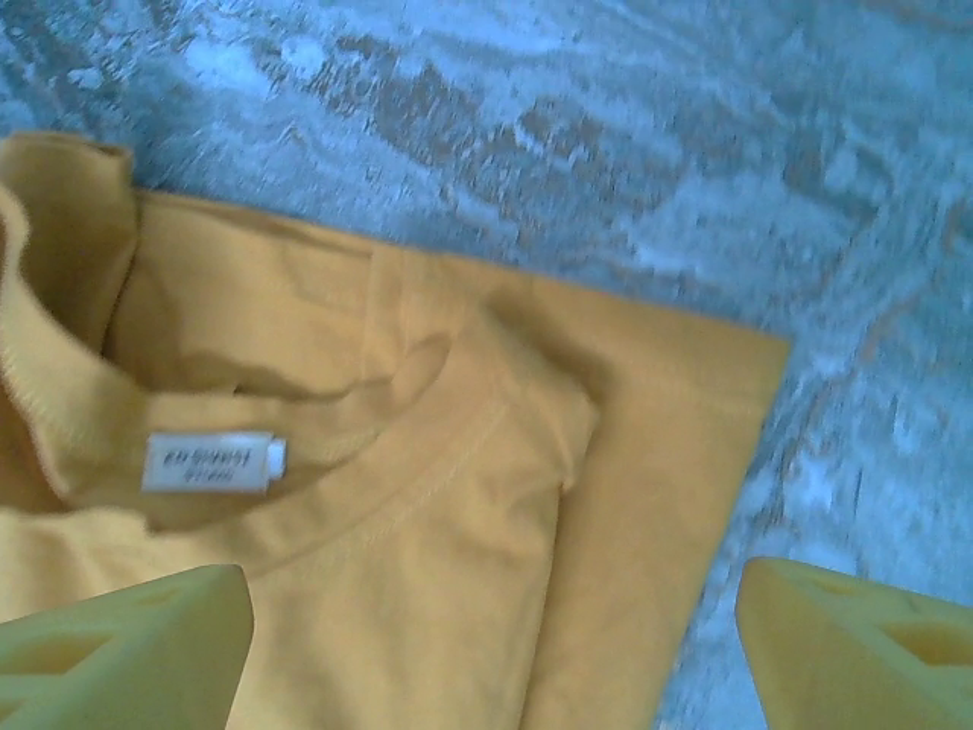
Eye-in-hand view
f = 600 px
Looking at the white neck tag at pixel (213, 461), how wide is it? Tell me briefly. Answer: Best guess: 0.7 in.
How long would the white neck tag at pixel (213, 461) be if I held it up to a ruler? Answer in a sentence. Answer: It comes to about 1.7 in.
